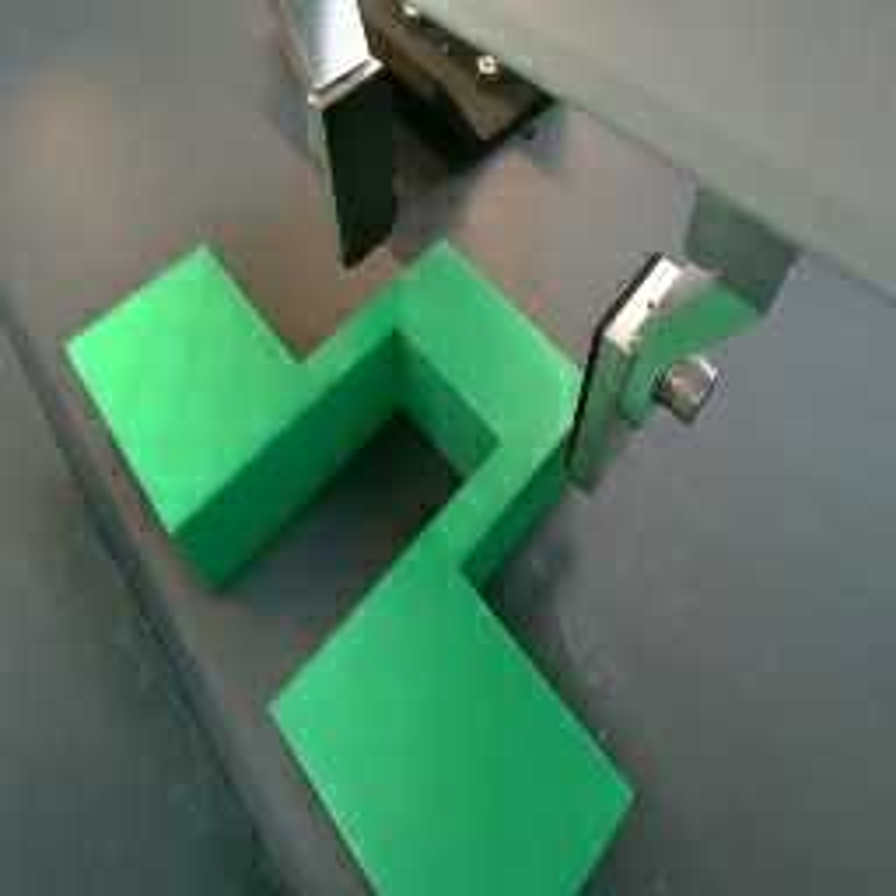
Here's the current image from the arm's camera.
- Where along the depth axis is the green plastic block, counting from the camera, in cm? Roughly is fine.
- 11 cm
